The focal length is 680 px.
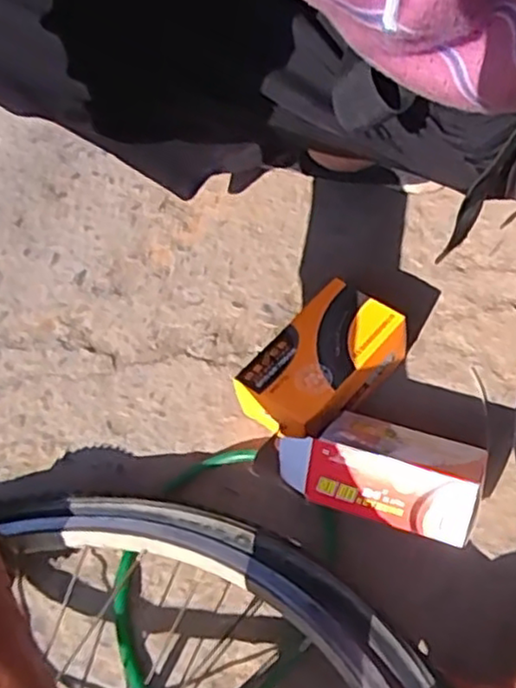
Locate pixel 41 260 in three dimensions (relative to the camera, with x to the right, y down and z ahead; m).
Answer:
(-0.203, -0.076, 0.716)

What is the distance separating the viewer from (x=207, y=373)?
592 millimetres

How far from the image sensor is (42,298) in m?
0.683

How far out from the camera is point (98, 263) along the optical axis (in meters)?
0.699

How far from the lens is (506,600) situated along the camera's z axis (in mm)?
428

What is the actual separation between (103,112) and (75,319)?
0.793ft

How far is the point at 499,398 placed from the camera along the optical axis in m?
0.521

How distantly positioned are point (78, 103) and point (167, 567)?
310 mm

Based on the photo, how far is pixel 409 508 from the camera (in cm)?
42.3

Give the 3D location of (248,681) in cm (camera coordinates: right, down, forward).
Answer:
(-0.5, 22.1, 43.1)

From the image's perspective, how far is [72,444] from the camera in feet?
1.884

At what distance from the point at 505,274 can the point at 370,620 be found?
1.160 ft

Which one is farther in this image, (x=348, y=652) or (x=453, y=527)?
(x=453, y=527)

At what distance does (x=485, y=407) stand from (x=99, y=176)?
49.0cm

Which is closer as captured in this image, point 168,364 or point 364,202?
point 168,364

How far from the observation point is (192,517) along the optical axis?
46.1cm

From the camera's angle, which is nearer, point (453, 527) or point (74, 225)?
point (453, 527)

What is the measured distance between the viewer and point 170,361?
0.608 m

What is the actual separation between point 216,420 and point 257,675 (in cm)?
20.2

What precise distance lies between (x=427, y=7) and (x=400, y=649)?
1.027 feet

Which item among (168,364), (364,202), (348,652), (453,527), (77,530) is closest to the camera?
(348,652)

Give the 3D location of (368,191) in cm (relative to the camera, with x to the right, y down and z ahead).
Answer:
(11.7, -15.2, 70.0)

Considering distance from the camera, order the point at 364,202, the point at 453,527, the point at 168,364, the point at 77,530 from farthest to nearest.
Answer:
the point at 364,202, the point at 168,364, the point at 77,530, the point at 453,527
